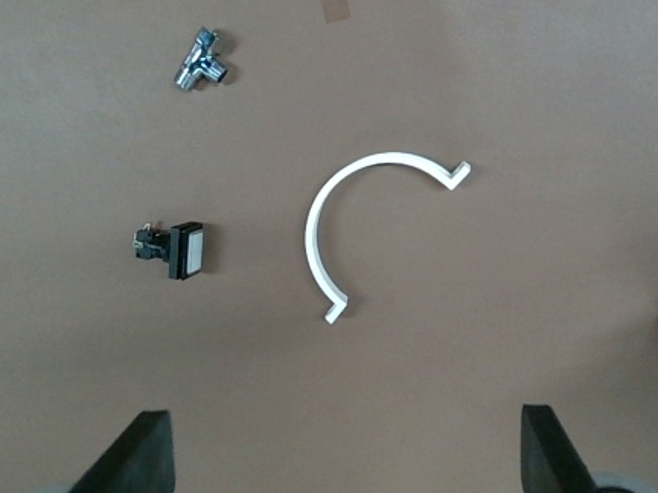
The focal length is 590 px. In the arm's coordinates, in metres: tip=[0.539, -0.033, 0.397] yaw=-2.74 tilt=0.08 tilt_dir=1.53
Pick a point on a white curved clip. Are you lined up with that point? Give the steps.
White curved clip: at (448, 178)
Spot straight below the gripper: (391, 193)
Offset right in the picture ≈ 0.053 m
Offset up in the picture ≈ 0.015 m
Picture right, in the arm's axes = (cos(yaw), sin(yaw)) = (cos(-2.74), sin(-2.74)) = (-0.920, -0.391)
Picture up, in the arm's axes = (-sin(yaw), cos(yaw)) = (0.391, -0.920)
Move = offset right · picture right + offset up · picture up = 0.053 · (-0.920, -0.391) + 0.015 · (0.391, -0.920) = (-0.043, -0.035) m
Target = tip + move = (0.539, -0.033) + (-0.043, -0.035) = (0.496, -0.068) m
Distance to move = √((-0.043)² + (-0.035)²) = 0.055 m
Lined up (within 0.02 m)? 0.055 ≥ 0.02, so no
